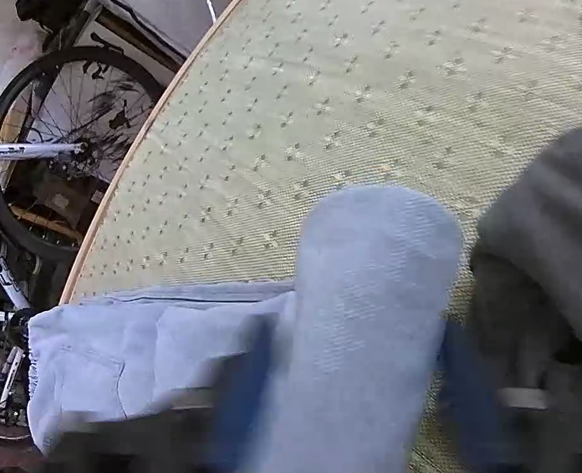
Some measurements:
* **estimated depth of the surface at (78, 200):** 126.0 cm
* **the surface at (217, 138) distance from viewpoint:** 33.3 cm
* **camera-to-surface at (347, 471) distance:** 8.1 cm
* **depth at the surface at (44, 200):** 120.6 cm
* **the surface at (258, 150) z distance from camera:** 29.1 cm
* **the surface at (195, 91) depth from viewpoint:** 39.6 cm
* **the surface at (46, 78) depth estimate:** 99.2 cm
